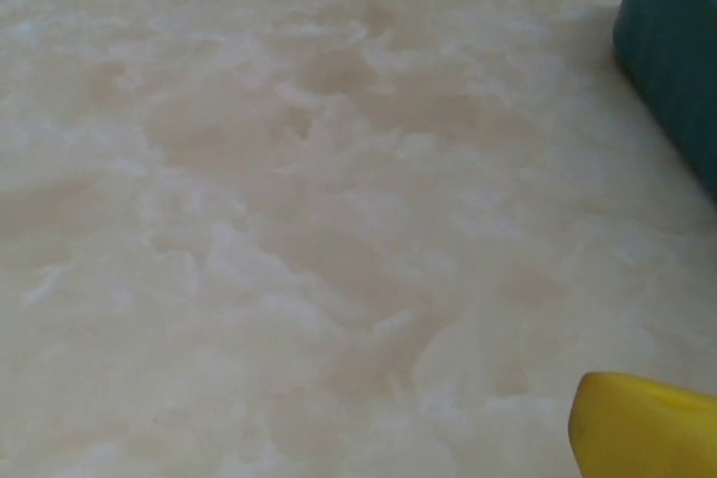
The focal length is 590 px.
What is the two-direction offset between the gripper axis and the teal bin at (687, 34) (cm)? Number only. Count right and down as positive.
[15.1, -2.8]
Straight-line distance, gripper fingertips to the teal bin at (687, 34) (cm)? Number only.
21.4
